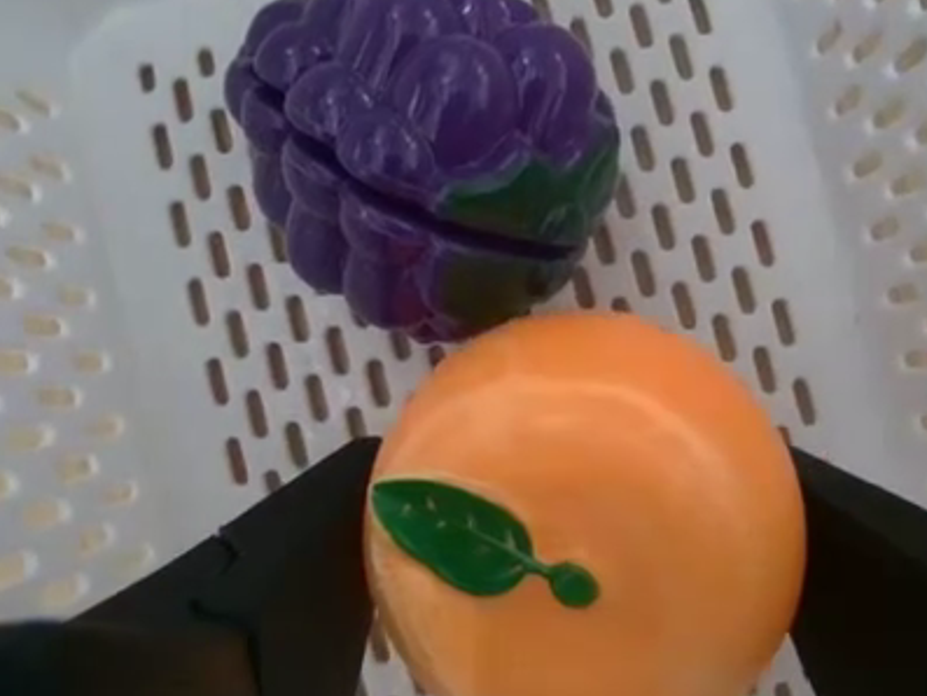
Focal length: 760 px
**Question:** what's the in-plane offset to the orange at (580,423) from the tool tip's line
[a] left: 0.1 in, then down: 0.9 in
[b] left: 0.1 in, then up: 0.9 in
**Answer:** b

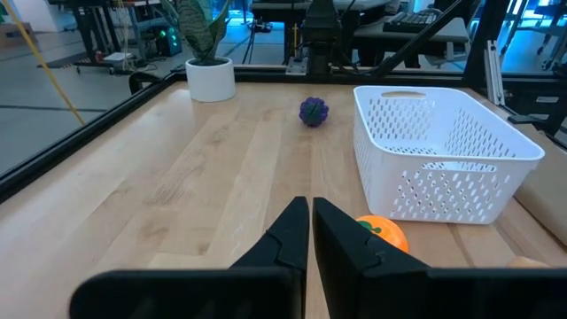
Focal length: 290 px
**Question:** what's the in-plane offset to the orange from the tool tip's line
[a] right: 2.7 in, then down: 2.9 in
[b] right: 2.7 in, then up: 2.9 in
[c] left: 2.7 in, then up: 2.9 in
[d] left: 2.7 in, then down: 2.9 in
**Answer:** a

